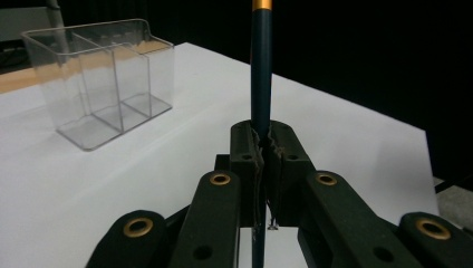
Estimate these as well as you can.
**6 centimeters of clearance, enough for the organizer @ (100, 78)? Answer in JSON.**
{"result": false}

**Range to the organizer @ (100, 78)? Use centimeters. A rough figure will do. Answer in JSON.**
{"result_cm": 22}

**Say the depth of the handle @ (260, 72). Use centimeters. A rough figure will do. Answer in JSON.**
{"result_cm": 8}

